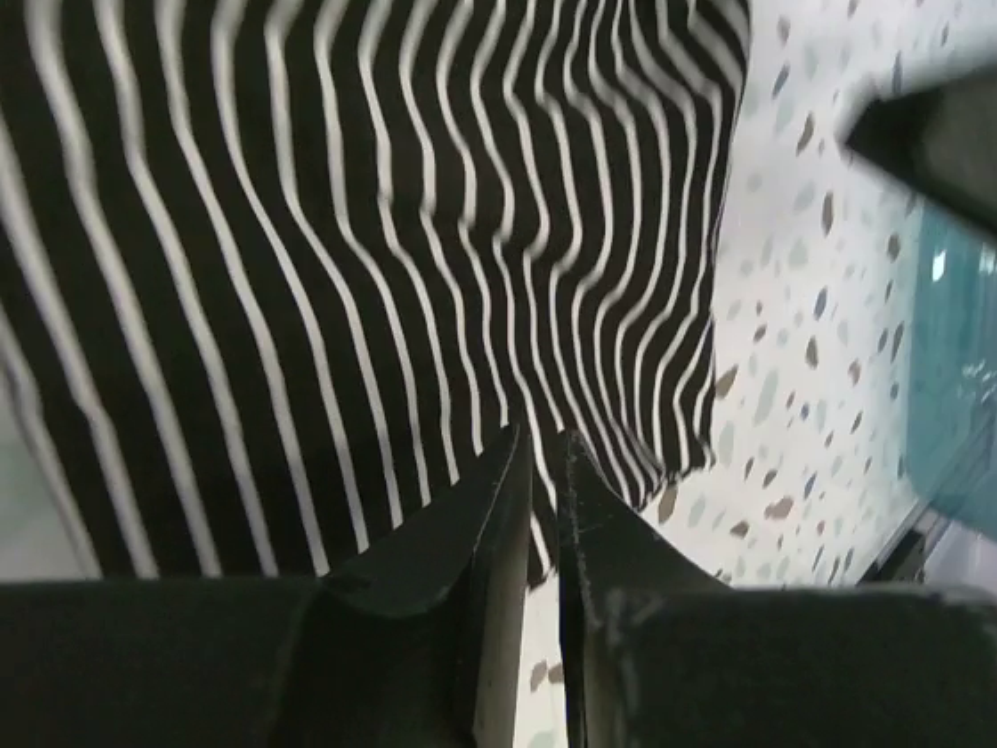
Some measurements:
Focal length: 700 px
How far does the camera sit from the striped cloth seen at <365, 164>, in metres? about 0.157 m
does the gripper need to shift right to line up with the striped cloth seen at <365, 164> no
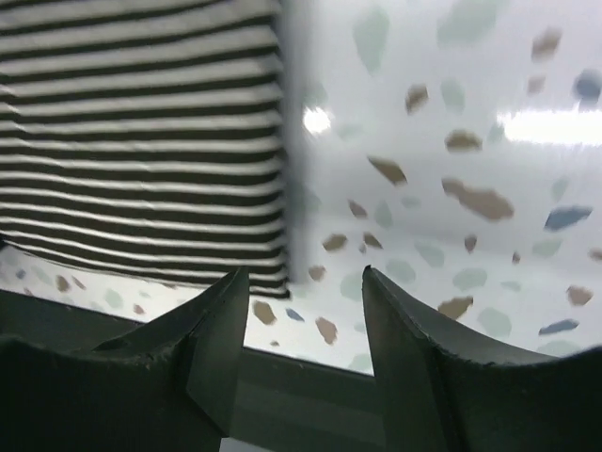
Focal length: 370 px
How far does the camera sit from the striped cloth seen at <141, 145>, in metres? about 0.194 m
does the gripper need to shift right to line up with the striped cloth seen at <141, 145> no
